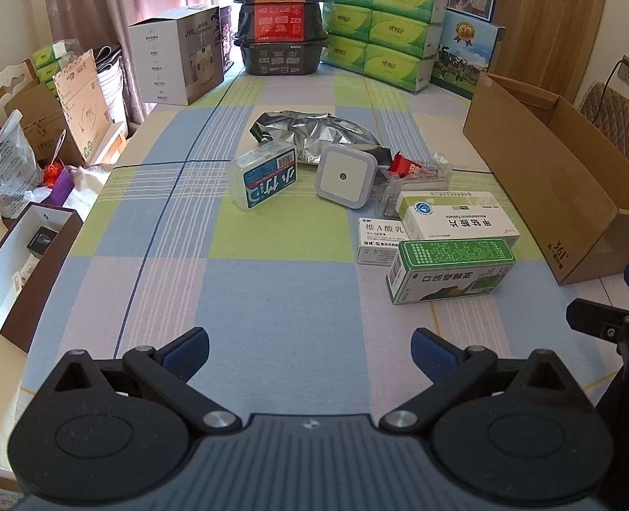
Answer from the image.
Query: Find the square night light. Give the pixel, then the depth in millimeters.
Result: (345, 177), 337 millimeters
